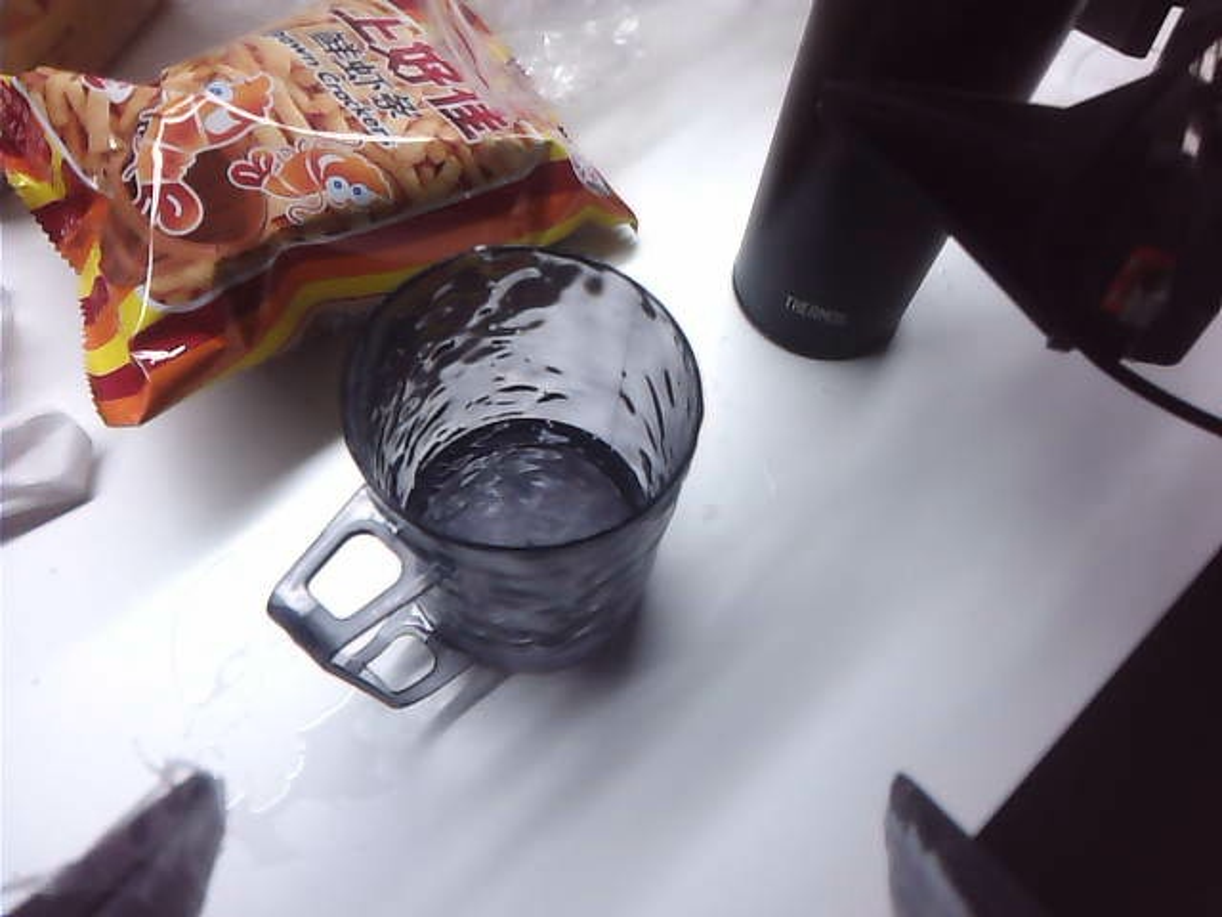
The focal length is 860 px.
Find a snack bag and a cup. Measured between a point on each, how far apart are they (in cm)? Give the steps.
Snack bag: at (298, 167), depth ≈ 24.6 cm
Cup: at (524, 409), depth ≈ 25.0 cm
Offset across the image ≈ 9.3 cm
Depth offset = 25.0 − 24.6 = 0.4 cm
Distance = √(offset across the image² + depth offset²) = √(9.3² + 0.4²) = 9.3 cm
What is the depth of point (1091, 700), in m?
0.26
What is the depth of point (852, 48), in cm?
21.8
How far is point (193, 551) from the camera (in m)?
0.26
